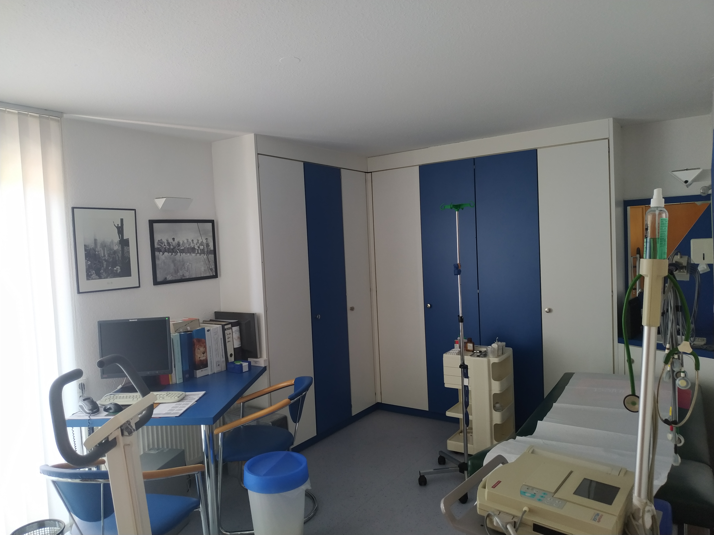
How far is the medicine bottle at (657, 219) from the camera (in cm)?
125.5
